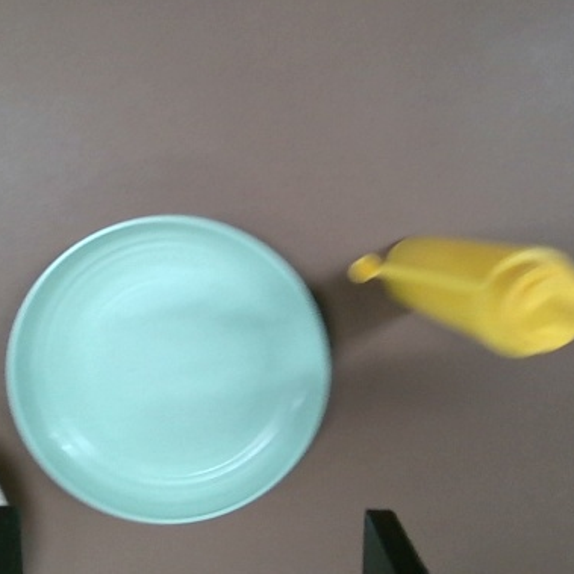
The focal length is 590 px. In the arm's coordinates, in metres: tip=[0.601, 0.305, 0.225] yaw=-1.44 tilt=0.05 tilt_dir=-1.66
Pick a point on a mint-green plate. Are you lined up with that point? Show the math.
Mint-green plate: pixel (170, 356)
Going straight down, the gripper lands at: (200, 357)
Offset right in the image ≈ -0.020 m
Offset up in the image ≈ 0.001 m
Image right, in the arm's axes = (cos(yaw), sin(yaw)) = (cos(-1.44), sin(-1.44)) = (0.130, -0.991)
Image up, in the arm's axes = (-sin(yaw), cos(yaw)) = (0.991, 0.130)
Move = offset right · image right + offset up · image up = -0.020 · (0.130, -0.991) + 0.001 · (0.991, 0.130) = (-0.002, 0.020) m
Target = tip + move = (0.601, 0.305) + (-0.002, 0.020) = (0.599, 0.325) m
Distance to move = √((-0.002)² + 0.020²) = 0.02010 m
Lined up (within 0.02 m)? 0.02010 ≥ 0.02, so no
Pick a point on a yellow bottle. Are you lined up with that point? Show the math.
Yellow bottle: pixel (517, 299)
Going straight down, the gripper lands at: (200, 357)
Offset right in the image ≈ 0.134 m
Offset up in the image ≈ 0.052 m
Image right, in the arm's axes = (cos(yaw), sin(yaw)) = (cos(-1.44), sin(-1.44)) = (0.130, -0.991)
Image up, in the arm's axes = (-sin(yaw), cos(yaw)) = (0.991, 0.130)
Move = offset right · image right + offset up · image up = 0.134 · (0.130, -0.991) + 0.052 · (0.991, 0.130) = (0.069, -0.126) m
Target = tip + move = (0.601, 0.305) + (0.069, -0.126) = (0.670, 0.179) m
Distance to move = √(0.069² + (-0.126)²) = 0.144 m
Lined up (within 0.02 m)? 0.144 ≥ 0.02, so no
